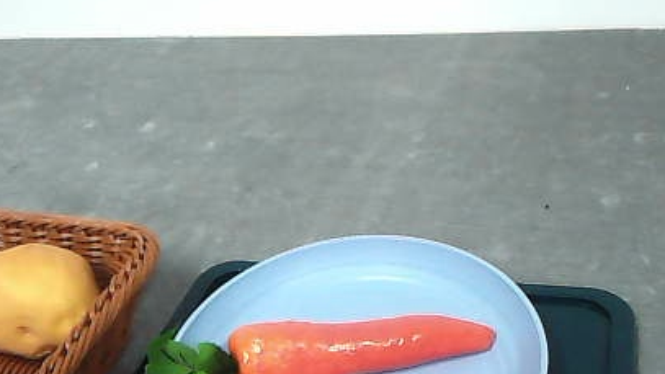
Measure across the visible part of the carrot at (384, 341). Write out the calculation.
Real span ≈ 13.2 cm
Endpoints: (238, 366), (486, 325)
Span in pixels = √((486 − 238)² + (366 − 325)²) = 251 px
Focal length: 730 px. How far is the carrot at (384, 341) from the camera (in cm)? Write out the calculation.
Distance = focal length × real span / span in pixels = 730 × 13.2 / 251 = 38.4 cm
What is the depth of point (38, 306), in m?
0.397
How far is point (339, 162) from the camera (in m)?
0.584
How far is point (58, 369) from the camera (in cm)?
35.4
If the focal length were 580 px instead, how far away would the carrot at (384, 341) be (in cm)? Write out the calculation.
Distance = focal length × real span / span in pixels = 580 × 13.2 / 251 = 30.5 cm
